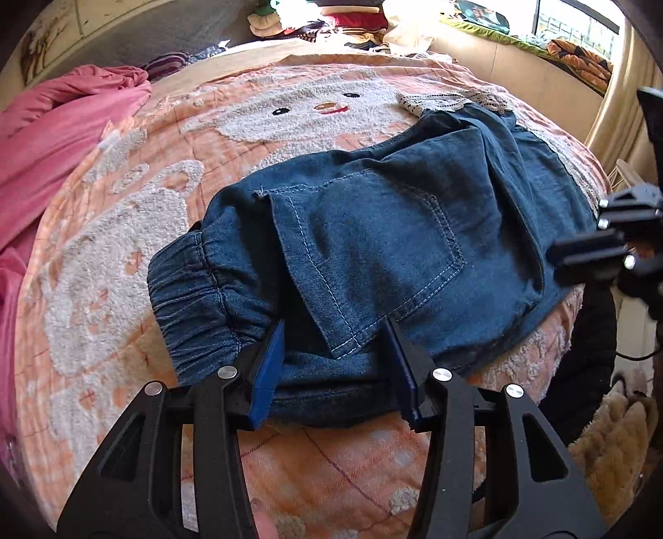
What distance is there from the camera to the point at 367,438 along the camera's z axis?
104mm

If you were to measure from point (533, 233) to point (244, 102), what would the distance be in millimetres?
423

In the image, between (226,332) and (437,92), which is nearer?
(226,332)

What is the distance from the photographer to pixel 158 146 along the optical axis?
29.3 centimetres

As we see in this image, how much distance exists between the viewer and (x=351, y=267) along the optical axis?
125 millimetres

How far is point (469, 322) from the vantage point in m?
0.119

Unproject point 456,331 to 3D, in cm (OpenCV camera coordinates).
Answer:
(6.4, 3.4, 11.6)

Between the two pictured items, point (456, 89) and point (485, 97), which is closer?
point (485, 97)

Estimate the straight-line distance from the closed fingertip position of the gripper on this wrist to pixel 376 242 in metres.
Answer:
0.053

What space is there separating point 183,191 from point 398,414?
255 mm

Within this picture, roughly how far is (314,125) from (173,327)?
25.6 centimetres

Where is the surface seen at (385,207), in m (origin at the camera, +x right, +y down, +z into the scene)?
(0.034, -0.035, 0.151)

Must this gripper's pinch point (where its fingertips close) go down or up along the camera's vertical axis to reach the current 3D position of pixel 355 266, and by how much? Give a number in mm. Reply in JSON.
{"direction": "up", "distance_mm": 34}

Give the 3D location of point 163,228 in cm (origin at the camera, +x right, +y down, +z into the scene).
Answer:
(-14.8, -3.2, 18.9)

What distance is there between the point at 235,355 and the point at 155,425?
0.177ft

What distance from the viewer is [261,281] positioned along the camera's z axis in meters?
0.117

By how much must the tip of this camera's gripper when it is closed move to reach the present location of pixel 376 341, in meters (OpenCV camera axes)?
(0.021, 0.000, -0.020)

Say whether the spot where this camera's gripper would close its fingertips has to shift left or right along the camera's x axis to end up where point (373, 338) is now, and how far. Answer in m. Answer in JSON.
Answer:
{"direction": "right", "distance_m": 0.020}

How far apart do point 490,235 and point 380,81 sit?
0.392 m

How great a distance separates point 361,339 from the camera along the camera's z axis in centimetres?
11.1

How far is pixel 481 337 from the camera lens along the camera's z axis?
0.366 ft

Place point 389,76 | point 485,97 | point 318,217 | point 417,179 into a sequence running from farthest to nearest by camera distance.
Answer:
point 389,76 → point 485,97 → point 417,179 → point 318,217

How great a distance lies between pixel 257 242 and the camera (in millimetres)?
124

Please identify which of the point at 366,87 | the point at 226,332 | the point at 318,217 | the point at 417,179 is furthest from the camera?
the point at 366,87

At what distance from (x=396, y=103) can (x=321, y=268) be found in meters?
0.318

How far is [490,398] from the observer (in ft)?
0.213

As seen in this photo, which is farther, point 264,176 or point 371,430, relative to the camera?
point 264,176
